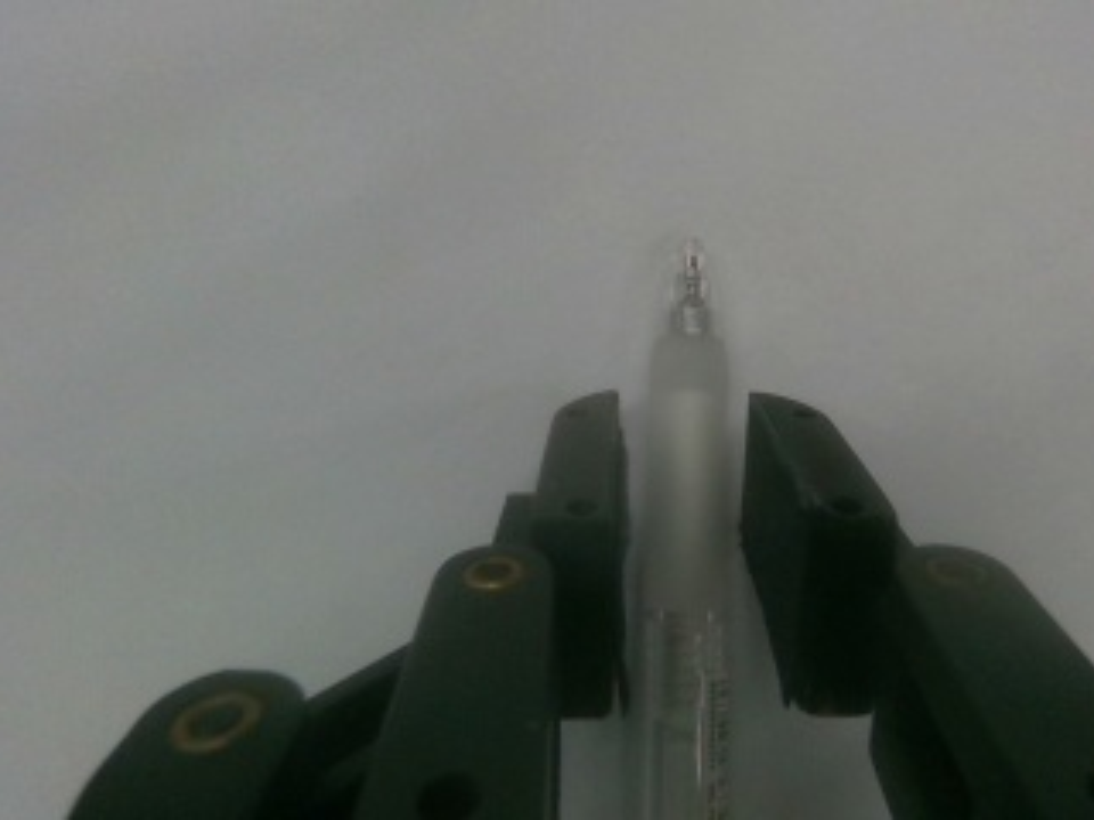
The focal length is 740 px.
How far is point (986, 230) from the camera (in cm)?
11.9
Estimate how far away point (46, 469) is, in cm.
11.1
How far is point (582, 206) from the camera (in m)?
0.119
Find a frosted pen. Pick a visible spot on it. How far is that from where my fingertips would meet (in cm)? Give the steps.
Where the fingertips would meet: pixel (680, 452), depth ~ 11.2 cm
Frosted pen: pixel (678, 657), depth ~ 8.7 cm
Forward = object depth - fingertip depth = 8.7 - 11.2 = -2.5 cm
Right of the fingertips ~ -0.3 cm
Down from the fingertips ~ 2.3 cm
Total distance = sqrt(forward**2 + right**2 + down**2) = sqrt((-2.5)**2 + (-0.3)**2 + 2.3**2) = 3.4 cm
